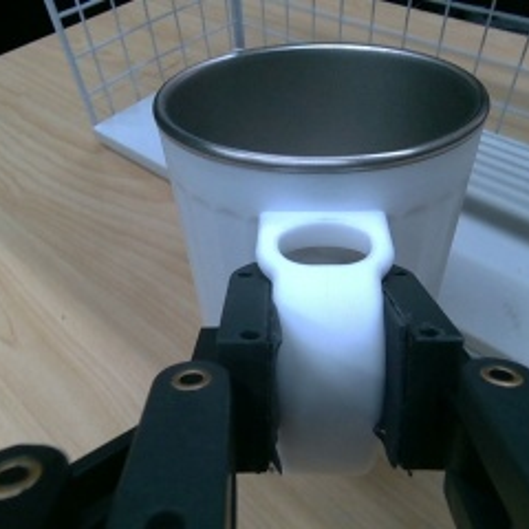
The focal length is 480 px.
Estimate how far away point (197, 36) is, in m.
0.465
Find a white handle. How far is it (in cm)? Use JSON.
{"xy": [322, 250], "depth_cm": 10.3}
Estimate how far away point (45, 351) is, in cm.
23.4
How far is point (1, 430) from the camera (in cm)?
20.8
